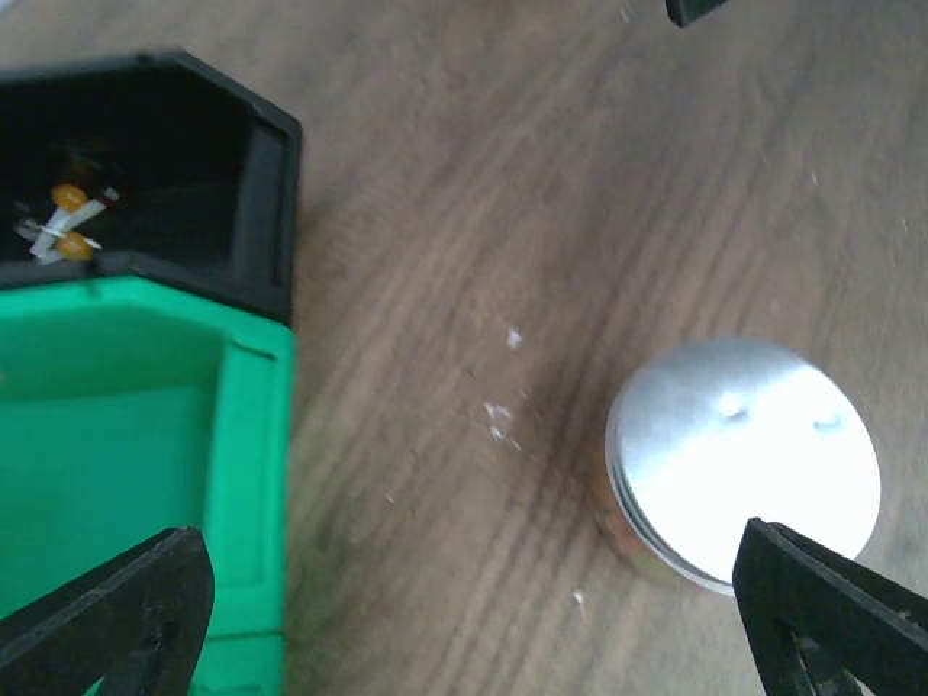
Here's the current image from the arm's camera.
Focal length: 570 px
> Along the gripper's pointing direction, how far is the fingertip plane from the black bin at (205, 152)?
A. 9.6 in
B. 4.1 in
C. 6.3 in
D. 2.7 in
A.
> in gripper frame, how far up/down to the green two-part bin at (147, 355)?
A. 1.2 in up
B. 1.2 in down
B.
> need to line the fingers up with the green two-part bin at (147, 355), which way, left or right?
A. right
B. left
B.
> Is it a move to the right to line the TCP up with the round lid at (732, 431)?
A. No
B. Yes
B.
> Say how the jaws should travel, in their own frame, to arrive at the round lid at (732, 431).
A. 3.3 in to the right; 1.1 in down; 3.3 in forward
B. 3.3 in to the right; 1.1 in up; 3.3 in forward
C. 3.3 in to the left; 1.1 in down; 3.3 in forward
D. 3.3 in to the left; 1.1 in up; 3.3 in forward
A.
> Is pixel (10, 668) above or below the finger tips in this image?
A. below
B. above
A.
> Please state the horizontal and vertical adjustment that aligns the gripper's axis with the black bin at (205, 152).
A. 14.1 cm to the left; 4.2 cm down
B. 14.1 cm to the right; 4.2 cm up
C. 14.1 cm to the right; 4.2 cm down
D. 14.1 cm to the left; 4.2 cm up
D.
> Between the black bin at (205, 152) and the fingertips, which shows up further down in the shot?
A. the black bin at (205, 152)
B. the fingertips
B.
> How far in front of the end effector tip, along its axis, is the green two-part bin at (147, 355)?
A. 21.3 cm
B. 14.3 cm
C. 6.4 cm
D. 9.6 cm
B.
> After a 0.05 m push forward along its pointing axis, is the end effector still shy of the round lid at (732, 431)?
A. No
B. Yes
B.
